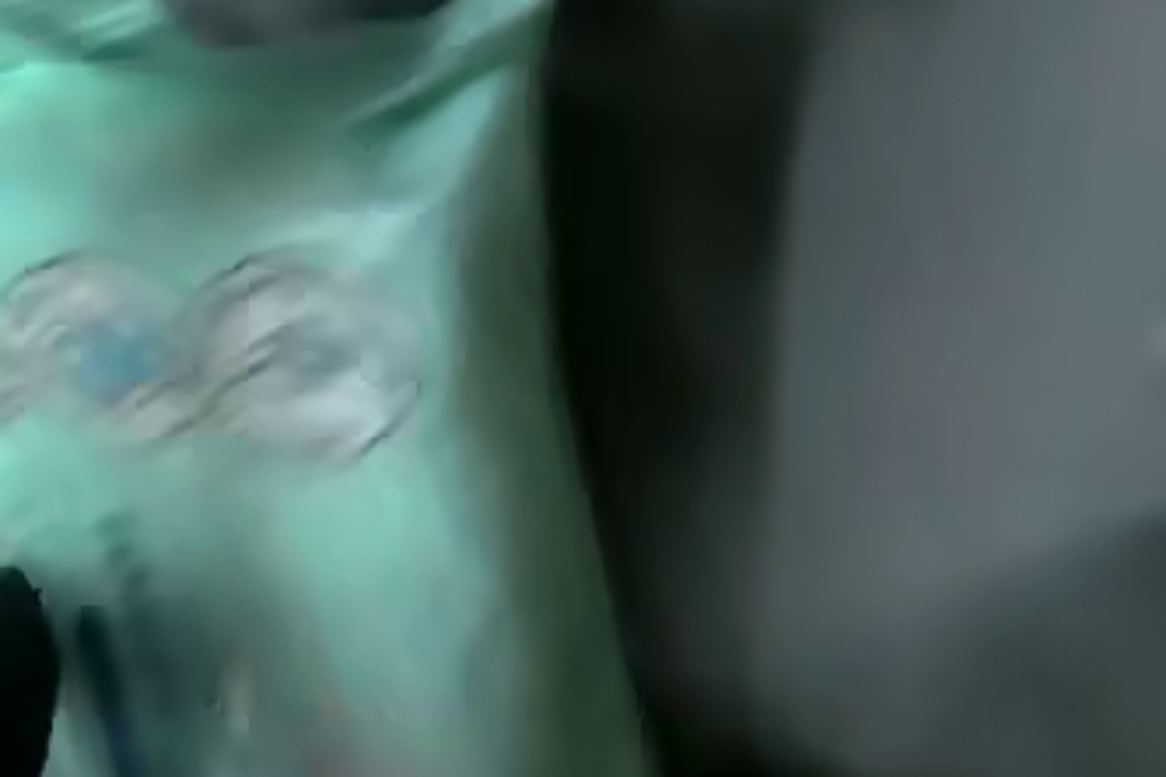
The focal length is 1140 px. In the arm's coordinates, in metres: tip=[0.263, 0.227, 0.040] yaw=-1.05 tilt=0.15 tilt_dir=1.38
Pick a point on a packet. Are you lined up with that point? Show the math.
Packet: pixel (131, 264)
Going straight down, the gripper lands at: (656, 503)
Gap right in the picture ~ -0.033 m
Gap up in the picture ~ 0.035 m
Picture right, in the arm's axes = (cos(yaw), sin(yaw)) = (cos(-1.05), sin(-1.05)) = (0.498, -0.867)
Picture up, in the arm's axes = (-sin(yaw), cos(yaw)) = (0.867, 0.498)
Move = gap right * picture right + gap up * picture up = -0.033 * (0.498, -0.867) + 0.035 * (0.867, 0.498) = (0.014, 0.046) m
New position = tip + move = (0.263, 0.227) + (0.014, 0.046) = (0.277, 0.273) m
Length of the move = sqrt(0.014**2 + 0.046**2) = 0.048 m
Lined up (within 0.02 m)? 0.048 >= 0.02, so no
